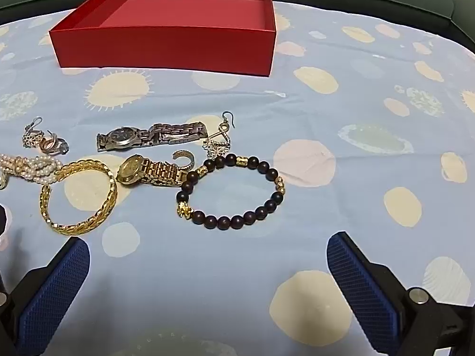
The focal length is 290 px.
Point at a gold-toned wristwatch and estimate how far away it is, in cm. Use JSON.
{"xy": [138, 169], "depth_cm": 18.9}
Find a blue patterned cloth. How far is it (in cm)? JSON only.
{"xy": [196, 342], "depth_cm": 12.6}
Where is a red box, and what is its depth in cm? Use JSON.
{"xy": [222, 11], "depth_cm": 39.7}
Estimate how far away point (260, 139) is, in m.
0.22
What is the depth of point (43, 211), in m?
0.18
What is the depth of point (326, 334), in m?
0.12
